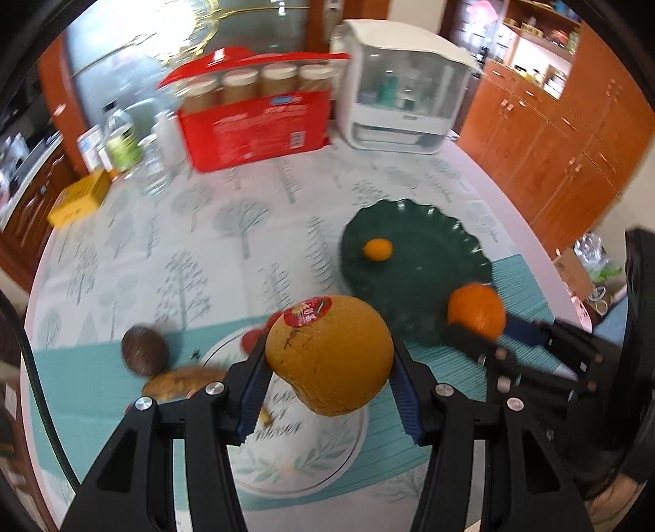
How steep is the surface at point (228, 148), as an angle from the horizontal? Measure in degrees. 83 deg.
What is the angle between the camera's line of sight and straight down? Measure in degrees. 33 deg.
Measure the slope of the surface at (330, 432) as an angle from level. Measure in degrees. 1 deg.
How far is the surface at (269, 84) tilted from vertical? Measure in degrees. 12 deg.
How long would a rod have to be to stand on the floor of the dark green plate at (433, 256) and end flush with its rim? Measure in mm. 17 mm.
